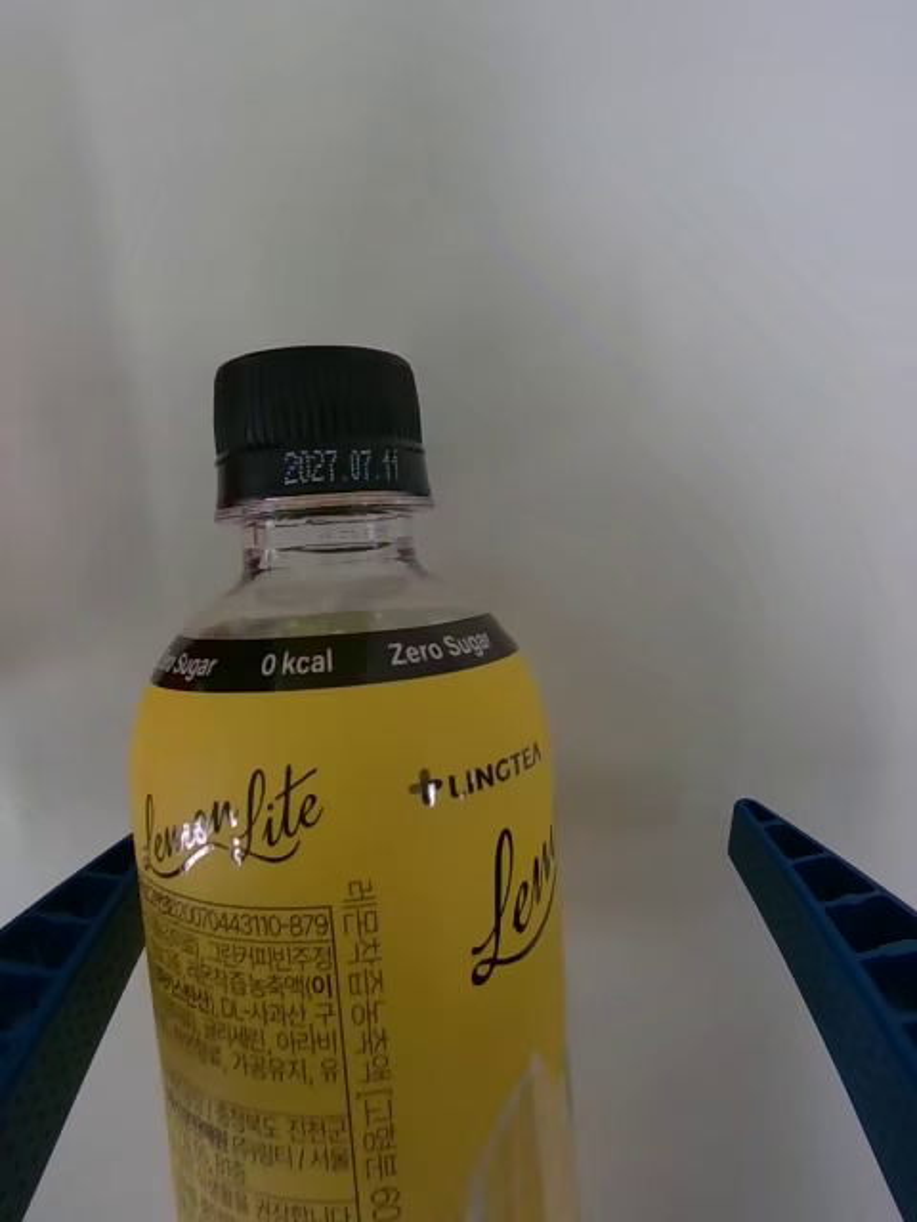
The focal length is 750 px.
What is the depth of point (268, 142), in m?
0.142
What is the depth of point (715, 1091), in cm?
15.7
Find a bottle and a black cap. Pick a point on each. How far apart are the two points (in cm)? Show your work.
Bottle: pixel (344, 821), depth ≈ 8.7 cm
Black cap: pixel (277, 422), depth ≈ 9.9 cm
Offset across the image ≈ 5.1 cm
Depth offset = 9.9 − 8.7 = 1.2 cm
Straight-line distance = √(offset across the image² + depth offset²) = √(5.1² + 1.2²) = 5.2 cm
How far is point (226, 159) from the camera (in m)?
0.142
